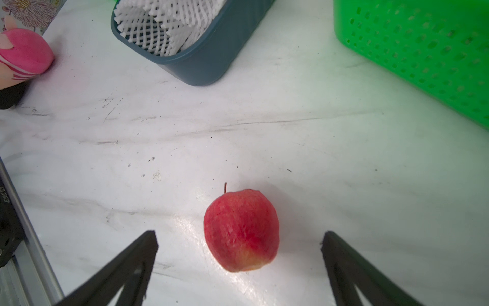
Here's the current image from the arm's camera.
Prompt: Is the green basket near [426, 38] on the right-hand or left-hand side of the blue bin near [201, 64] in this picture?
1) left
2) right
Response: 2

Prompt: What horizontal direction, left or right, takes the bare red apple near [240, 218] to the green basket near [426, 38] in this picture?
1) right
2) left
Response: 1

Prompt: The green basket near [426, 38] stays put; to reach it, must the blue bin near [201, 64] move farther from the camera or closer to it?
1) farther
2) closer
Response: 2

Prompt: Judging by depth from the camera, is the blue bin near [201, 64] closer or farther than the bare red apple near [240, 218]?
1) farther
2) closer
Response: 1

